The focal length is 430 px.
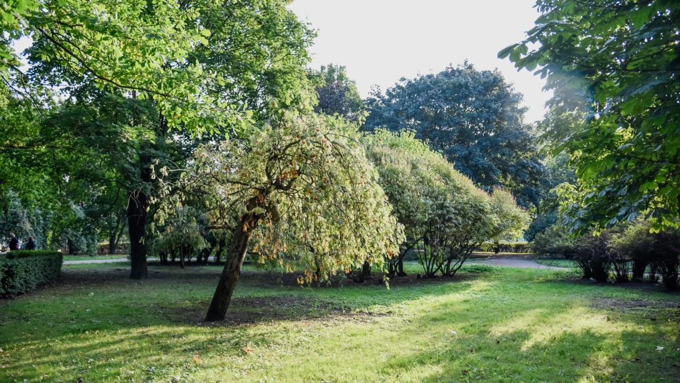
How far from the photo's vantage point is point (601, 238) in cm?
1569

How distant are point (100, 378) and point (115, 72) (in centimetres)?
504

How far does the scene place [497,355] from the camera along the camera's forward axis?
6.65 m

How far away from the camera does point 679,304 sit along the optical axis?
10.7 m

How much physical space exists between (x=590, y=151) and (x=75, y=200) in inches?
729

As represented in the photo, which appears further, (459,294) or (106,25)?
(459,294)

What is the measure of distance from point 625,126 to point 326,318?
7.19 metres

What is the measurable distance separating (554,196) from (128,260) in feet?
109

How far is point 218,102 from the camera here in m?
8.79

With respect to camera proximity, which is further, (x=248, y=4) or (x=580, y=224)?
(x=248, y=4)

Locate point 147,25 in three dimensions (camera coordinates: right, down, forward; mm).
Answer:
(-3841, -3315, 8523)

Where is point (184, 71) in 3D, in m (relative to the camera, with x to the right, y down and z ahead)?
(-2.97, -2.28, 8.14)

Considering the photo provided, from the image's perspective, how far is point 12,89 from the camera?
10.1m

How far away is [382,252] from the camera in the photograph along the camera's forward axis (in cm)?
807

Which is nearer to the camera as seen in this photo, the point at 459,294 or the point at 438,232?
the point at 459,294

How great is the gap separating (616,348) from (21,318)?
11.7 metres

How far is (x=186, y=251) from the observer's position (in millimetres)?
25469

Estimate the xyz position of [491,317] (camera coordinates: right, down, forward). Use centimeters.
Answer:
(348, 288, 979)

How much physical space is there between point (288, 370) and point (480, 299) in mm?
8396

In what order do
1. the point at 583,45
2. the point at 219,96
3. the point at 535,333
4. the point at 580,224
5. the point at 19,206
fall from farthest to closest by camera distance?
the point at 19,206 > the point at 219,96 > the point at 535,333 > the point at 580,224 > the point at 583,45

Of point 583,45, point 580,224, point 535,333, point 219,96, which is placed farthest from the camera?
point 219,96

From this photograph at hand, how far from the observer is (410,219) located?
16.9m

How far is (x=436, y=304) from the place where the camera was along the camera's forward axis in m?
12.0
